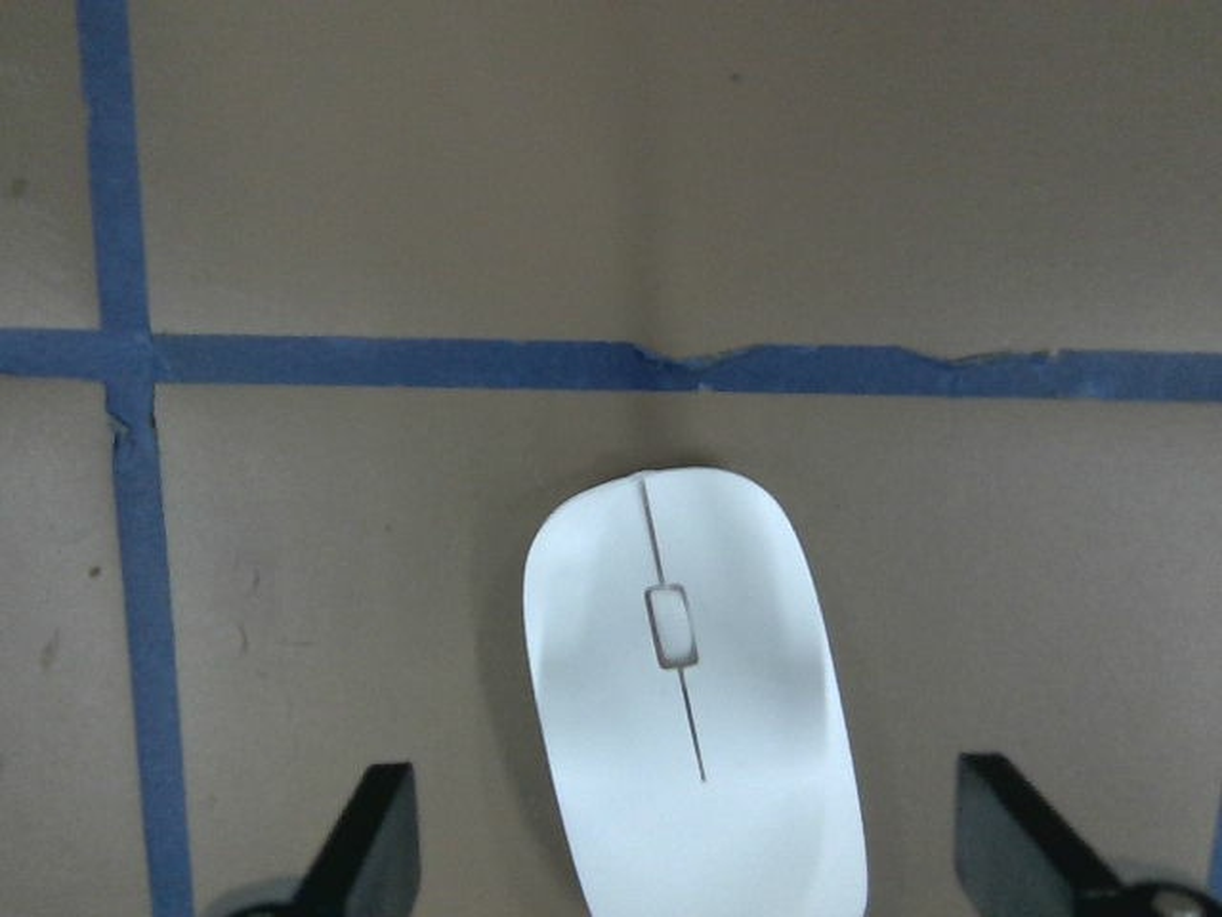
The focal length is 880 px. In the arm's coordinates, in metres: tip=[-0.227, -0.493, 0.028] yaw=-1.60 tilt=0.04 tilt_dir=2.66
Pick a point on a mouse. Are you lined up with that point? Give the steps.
Mouse: at (684, 686)
Spot straight below the gripper: (679, 762)
Error right in the picture ≈ 0.001 m
Error up in the picture ≈ 0.015 m
Picture right, in the arm's axes = (cos(yaw), sin(yaw)) = (cos(-1.60), sin(-1.60)) = (-0.029, -1.000)
Picture up, in the arm's axes = (-sin(yaw), cos(yaw)) = (1.000, -0.029)
Move = error right × picture right + error up × picture up = 0.001 × (-0.029, -1.000) + 0.015 × (1.000, -0.029) = (0.015, -0.001) m
New position = tip + move = (-0.227, -0.493) + (0.015, -0.001) = (-0.212, -0.494) m
Distance to move = √(0.015² + (-0.001)²) = 0.015 m
Lined up (within 0.02 m)? 0.015 < 0.02, so yes
